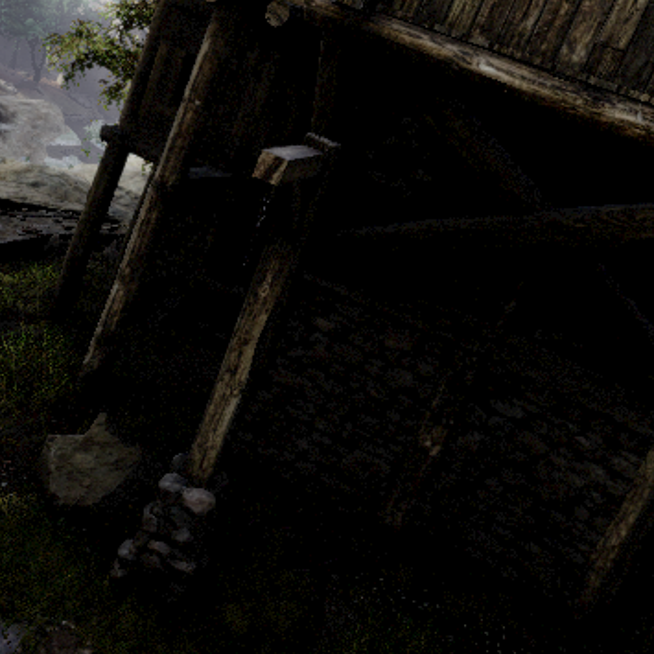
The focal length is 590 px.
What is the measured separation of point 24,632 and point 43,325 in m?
6.78

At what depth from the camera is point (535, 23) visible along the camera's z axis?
14.5ft

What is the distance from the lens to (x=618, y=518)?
24.2 ft

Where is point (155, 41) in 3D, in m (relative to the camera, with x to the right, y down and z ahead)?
(-3.14, -5.23, 10.06)

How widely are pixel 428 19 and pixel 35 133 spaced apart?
48.3 m

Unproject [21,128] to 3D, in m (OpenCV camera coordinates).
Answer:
(-23.00, -15.06, 42.32)

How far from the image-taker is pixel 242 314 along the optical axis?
547cm

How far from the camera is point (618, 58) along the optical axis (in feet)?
14.2

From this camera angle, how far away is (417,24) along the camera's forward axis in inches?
180

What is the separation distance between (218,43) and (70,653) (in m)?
6.70

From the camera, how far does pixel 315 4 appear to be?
15.4 feet

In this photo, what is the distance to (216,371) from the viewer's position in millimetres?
11601

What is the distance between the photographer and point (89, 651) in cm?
541

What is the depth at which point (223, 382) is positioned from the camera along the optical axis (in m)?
5.71

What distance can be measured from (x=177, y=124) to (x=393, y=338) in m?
4.07

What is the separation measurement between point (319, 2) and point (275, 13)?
230cm

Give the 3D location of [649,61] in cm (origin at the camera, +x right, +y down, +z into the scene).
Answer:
(248, -206, 428)
